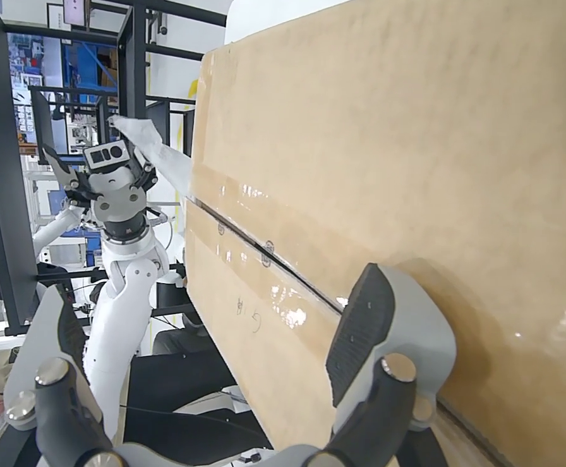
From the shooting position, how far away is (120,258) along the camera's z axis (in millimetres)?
423

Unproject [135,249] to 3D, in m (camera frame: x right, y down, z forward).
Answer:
(-0.220, 0.027, 0.421)

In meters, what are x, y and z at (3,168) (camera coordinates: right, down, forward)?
(-0.665, -0.158, 0.617)

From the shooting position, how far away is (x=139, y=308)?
0.463 metres

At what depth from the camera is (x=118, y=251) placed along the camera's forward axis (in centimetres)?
41.7

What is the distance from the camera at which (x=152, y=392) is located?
75.3 cm

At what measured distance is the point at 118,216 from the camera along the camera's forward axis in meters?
0.375

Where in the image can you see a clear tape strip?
(156,152)

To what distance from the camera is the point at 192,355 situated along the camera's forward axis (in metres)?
0.843

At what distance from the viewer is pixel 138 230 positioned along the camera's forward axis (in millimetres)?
413

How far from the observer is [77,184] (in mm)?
325
